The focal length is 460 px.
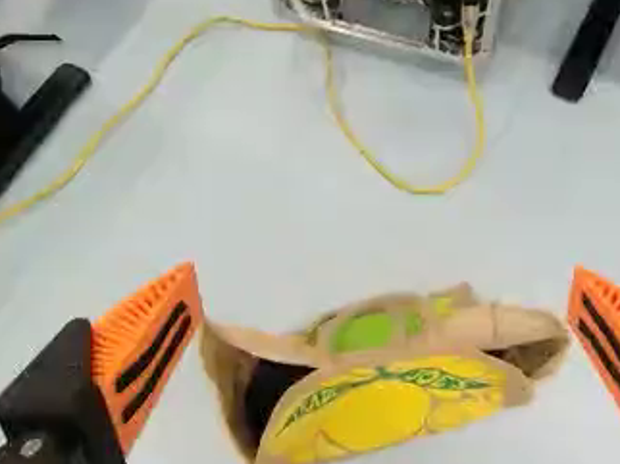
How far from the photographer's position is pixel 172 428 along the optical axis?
3.001ft

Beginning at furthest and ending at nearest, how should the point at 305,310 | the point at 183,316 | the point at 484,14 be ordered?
the point at 305,310 > the point at 484,14 > the point at 183,316

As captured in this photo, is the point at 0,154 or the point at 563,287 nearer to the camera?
the point at 563,287

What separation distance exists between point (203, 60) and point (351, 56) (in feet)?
1.19

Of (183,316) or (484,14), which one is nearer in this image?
(183,316)

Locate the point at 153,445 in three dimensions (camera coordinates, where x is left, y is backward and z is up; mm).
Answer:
(267, -915, -373)

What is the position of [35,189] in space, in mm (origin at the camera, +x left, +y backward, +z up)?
(601, -1135, 100)

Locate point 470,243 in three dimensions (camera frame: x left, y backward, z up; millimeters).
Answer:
(-313, -864, -24)

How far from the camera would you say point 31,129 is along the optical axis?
1.15m

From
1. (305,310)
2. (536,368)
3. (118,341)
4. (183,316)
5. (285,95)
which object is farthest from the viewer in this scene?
(285,95)

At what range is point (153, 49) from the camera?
3.866 ft

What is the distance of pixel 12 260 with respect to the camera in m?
1.09

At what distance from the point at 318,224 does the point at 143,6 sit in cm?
77.8

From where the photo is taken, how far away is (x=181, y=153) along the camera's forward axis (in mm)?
1074

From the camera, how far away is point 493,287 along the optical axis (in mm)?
836

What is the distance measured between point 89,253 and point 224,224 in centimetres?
28.9

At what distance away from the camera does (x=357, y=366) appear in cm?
60.0

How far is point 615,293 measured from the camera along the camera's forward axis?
0.469ft

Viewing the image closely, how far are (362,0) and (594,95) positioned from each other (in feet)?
1.79

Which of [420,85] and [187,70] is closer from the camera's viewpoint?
[420,85]

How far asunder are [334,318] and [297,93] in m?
0.51

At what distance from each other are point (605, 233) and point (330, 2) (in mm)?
736

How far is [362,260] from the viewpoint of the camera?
0.92 metres
